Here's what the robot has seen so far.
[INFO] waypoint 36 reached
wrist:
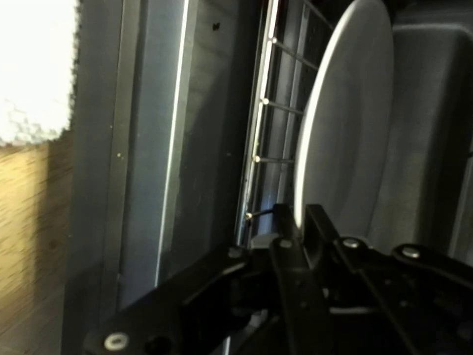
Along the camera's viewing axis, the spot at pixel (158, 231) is 17.4 cm out.
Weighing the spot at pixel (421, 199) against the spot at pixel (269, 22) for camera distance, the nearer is the spot at pixel (269, 22).
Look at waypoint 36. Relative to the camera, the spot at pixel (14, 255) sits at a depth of 15.7 cm.
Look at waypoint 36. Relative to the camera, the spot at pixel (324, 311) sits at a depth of 8.7 cm.
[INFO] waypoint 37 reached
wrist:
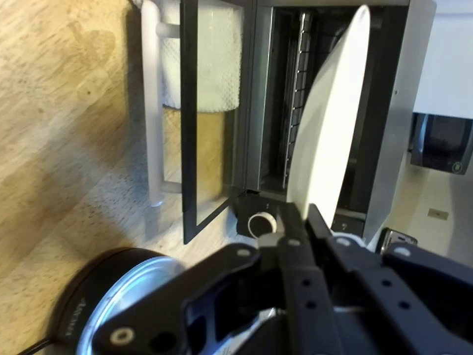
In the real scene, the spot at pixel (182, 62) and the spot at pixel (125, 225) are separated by 18.8 cm, point to point.
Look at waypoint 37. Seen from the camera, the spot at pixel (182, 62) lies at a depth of 32.8 cm.
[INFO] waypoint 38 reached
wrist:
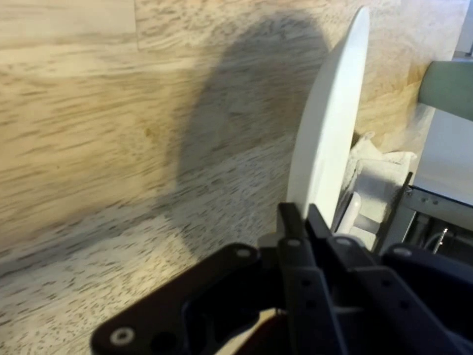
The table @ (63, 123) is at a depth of 13.4 cm.
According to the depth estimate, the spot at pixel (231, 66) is 19.3 cm from the camera.
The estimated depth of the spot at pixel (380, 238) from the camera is 47.8 cm.
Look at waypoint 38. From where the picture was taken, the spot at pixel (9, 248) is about 13.4 cm away.
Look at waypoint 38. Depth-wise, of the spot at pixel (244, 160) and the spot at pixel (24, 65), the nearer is the spot at pixel (24, 65).
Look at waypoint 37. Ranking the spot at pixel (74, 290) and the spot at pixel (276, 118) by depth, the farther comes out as the spot at pixel (276, 118).
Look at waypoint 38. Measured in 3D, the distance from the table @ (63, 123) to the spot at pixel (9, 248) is 5.0 cm.
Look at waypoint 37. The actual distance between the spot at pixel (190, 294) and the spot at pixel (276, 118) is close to 52.6 cm.
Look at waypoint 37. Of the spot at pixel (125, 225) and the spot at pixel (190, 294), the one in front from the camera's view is the spot at pixel (190, 294).
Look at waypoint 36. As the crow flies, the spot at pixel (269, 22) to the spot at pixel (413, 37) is 21.3 cm.
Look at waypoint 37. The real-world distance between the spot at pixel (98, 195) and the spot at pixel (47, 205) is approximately 5.3 cm.
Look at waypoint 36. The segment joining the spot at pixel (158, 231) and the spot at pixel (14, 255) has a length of 6.3 cm.
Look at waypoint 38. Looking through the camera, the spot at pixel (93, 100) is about 14.0 cm away.
